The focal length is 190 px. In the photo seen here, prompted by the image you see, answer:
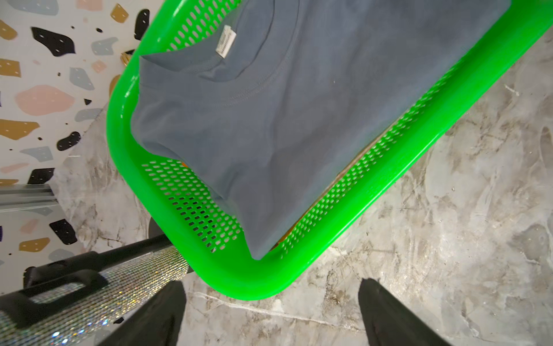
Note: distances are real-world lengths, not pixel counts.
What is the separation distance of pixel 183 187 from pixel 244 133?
0.334 ft

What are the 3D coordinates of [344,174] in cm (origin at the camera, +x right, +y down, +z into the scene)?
(6.4, -0.3, 17.4)

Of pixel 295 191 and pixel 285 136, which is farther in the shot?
pixel 285 136

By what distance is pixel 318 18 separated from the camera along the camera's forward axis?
7.15 inches

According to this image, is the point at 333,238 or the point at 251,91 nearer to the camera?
the point at 333,238

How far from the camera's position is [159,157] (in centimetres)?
24.7

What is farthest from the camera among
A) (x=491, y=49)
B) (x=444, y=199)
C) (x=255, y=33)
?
(x=444, y=199)

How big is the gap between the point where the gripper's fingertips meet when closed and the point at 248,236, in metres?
0.100

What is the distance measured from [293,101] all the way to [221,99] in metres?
0.079

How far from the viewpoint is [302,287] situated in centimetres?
25.9

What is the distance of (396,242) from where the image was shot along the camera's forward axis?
0.233 m

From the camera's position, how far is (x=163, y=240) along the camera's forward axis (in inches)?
9.19

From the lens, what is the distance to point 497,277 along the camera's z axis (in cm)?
20.9

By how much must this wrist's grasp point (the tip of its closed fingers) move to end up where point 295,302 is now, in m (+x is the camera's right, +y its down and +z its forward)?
(0.030, 0.106, 0.166)

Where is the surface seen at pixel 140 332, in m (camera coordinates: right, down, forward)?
(-0.043, 0.046, 0.062)

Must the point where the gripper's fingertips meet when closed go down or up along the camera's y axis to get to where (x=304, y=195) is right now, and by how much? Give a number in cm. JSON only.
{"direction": "up", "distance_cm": 3.7}

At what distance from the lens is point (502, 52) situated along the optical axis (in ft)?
0.419

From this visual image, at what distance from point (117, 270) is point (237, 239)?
114mm

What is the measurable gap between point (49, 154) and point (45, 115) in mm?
88

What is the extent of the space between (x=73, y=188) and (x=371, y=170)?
502 mm

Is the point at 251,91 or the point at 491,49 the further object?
the point at 251,91

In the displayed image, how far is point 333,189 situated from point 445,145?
15.5cm

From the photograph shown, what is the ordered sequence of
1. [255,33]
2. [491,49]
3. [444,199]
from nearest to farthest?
[491,49] → [255,33] → [444,199]

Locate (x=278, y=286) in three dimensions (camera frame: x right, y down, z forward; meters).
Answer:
(0.005, 0.089, 0.170)

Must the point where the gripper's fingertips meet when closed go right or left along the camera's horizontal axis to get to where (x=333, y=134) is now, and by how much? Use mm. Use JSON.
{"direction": "right", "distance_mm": 52}

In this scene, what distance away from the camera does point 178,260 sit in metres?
0.215

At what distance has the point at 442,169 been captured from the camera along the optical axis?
22.2cm
